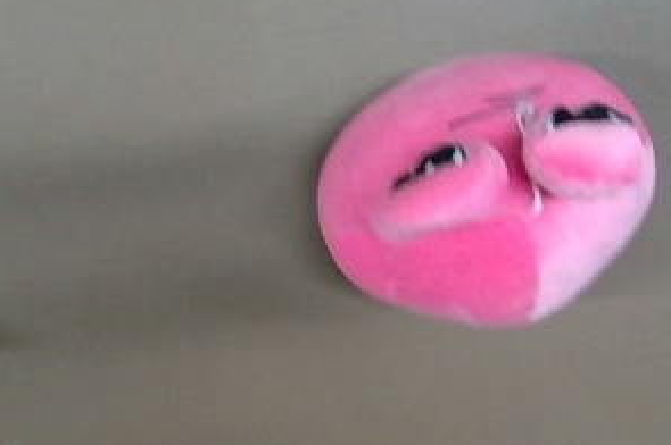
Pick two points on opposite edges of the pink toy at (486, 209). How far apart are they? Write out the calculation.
True size ≈ 14.3 cm
Edge pixels: (486, 57), (486, 323)
Size in pixels = 323 - 57 = 266 px
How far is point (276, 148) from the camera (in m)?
0.581
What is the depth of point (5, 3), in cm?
58.0
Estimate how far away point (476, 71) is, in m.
0.474
